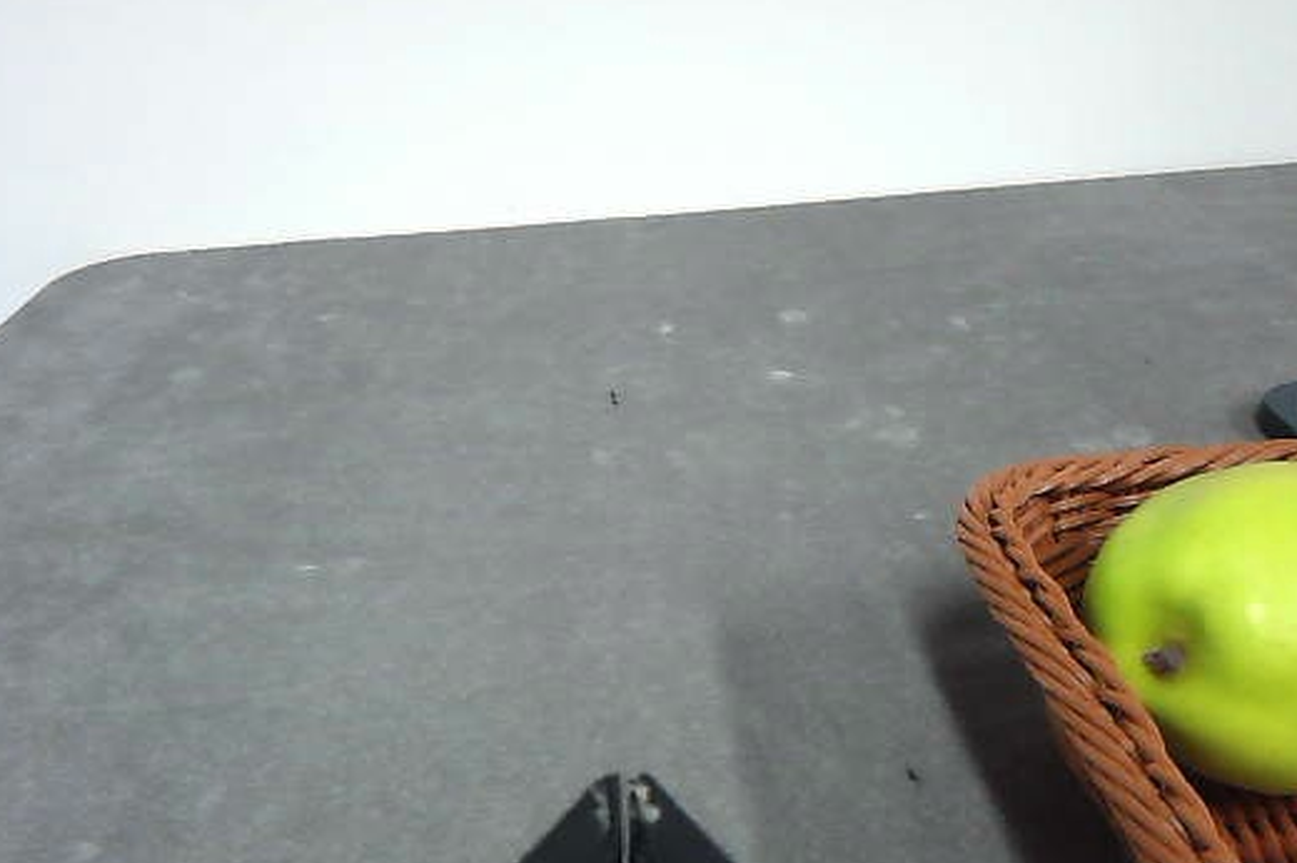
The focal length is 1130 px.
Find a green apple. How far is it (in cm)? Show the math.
Location: (1245, 594)
Opposite edges: (1244, 465), (1244, 786)
Size in pixels = 786 - 465 = 321 px
Actual size ≈ 7.1 cm
Distance = focal length × actual size / size in pixels = 1130 × 7.1 / 321 = 25.0 cm
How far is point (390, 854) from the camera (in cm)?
28.6
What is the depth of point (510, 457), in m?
0.46
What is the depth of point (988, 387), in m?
0.49
